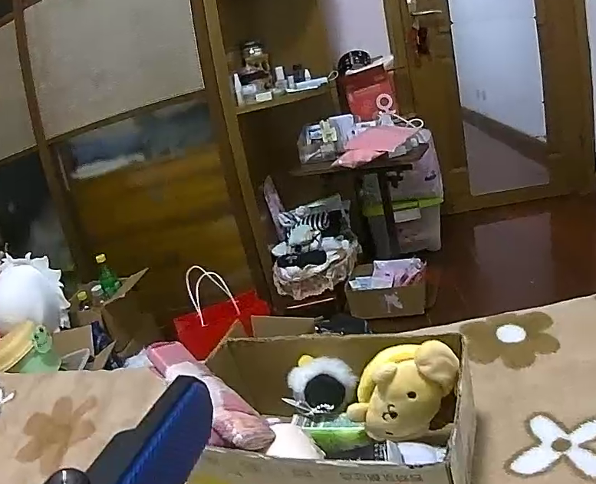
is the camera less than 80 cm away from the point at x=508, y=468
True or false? True.
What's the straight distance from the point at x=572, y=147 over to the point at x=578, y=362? 187 cm.
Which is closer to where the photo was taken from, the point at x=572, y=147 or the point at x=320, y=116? The point at x=320, y=116.
